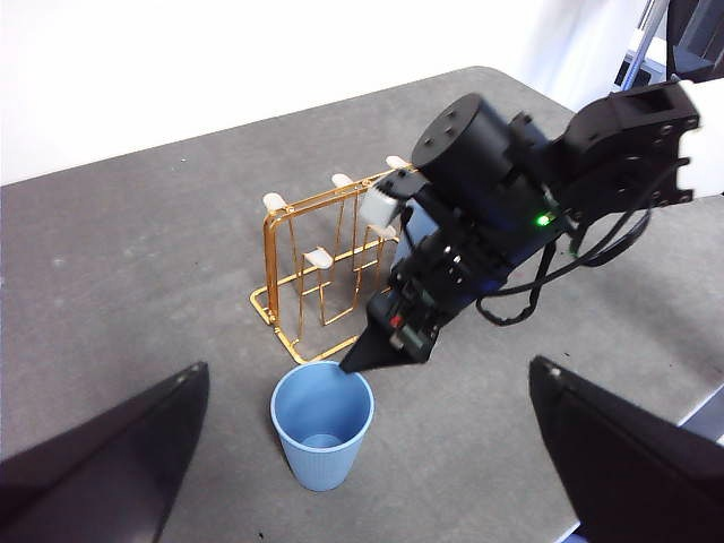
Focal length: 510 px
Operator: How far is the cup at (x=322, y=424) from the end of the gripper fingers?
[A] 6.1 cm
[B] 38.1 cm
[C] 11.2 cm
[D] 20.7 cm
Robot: [B]
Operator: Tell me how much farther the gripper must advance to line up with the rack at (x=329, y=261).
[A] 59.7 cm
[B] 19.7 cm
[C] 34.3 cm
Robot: [C]
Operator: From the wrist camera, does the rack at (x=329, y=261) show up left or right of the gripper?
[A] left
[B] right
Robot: [A]
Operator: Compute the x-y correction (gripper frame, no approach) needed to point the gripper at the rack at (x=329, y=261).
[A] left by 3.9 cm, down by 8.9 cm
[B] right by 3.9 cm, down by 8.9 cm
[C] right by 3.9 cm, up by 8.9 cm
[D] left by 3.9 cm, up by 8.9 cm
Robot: [A]
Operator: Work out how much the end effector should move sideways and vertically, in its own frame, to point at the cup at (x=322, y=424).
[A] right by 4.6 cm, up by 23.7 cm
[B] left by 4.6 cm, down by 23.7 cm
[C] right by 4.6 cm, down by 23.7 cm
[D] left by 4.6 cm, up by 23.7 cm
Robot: [B]
